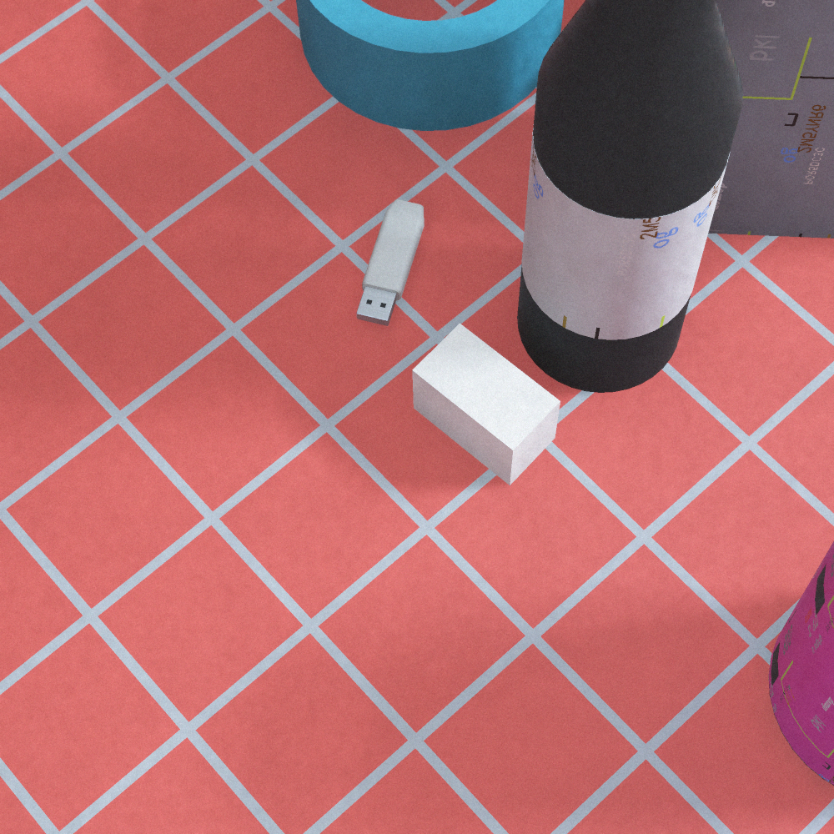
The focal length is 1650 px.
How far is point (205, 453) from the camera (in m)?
0.585
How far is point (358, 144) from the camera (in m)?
0.641
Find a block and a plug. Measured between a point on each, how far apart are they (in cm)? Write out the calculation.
Block: at (484, 404), depth ~ 55.9 cm
Plug: at (390, 261), depth ~ 60.9 cm
Difference in the image plane ~ 6.2 cm
Depth difference = 60.9 - 55.9 = 5.0 cm
Distance = sqrt(difference in the image plane**2 + depth difference**2) = sqrt(6.2**2 + 5.0**2) = 8.0 cm
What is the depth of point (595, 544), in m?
0.568
